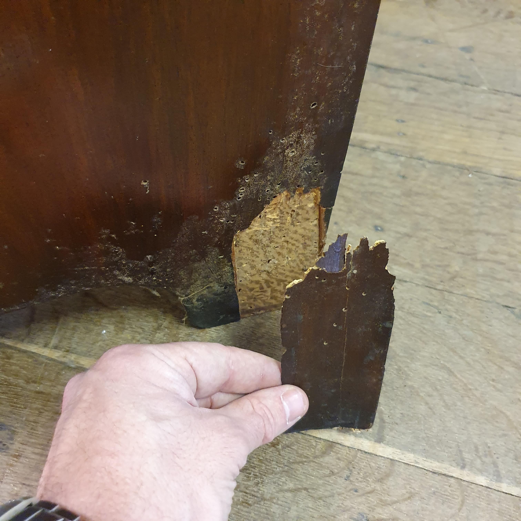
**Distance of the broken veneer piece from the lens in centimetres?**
around 38.2 cm

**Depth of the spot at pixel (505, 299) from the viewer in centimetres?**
around 47.2 cm

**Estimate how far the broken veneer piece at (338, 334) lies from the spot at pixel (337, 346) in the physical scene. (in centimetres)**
around 0.8 cm

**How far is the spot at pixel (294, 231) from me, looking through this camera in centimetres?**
around 40.5 cm

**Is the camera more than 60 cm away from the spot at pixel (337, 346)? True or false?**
false

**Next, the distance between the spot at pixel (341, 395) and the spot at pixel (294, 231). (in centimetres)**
around 9.3 cm

